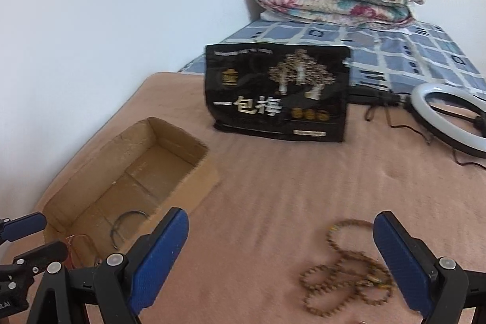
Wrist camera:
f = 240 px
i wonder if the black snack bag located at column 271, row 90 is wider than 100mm Yes.
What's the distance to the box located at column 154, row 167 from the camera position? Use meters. 0.356m or so.
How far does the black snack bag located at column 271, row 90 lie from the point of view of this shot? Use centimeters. 37.5cm, roughly.
